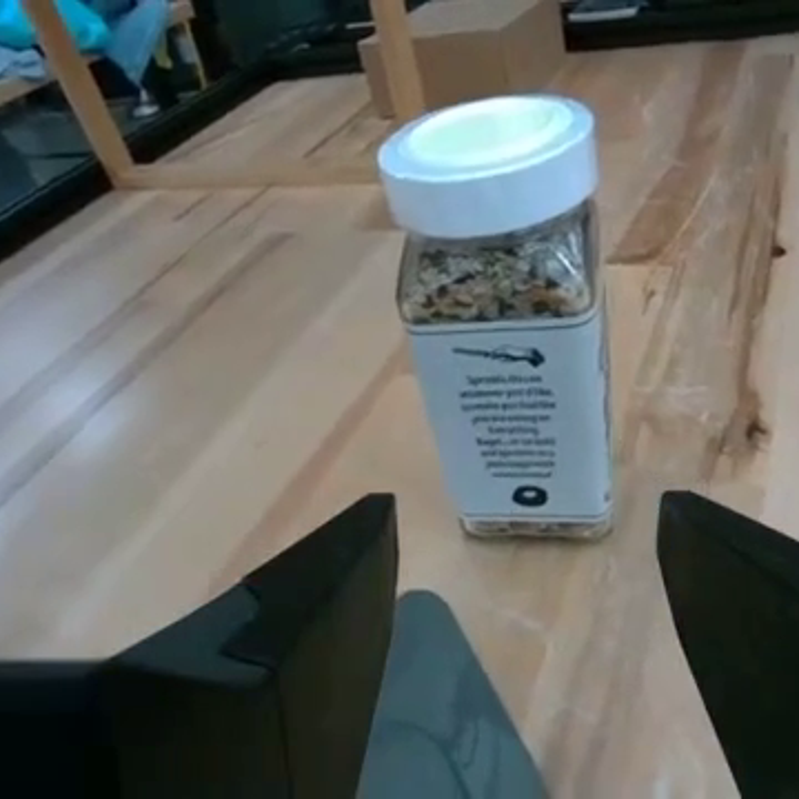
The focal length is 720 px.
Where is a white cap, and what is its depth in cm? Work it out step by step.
Pixel: (491, 163)
Edges: (385, 186), (592, 148)
Size in pixels = √((592 − 385)² + (186 − 148)²) = 210 px
True size ≈ 4.1 cm
Depth = focal length × true size / size in pixels = 720 × 4.1 / 210 = 14.1 cm
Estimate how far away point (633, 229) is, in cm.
32.8
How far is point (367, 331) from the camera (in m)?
0.307
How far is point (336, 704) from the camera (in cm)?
7.6
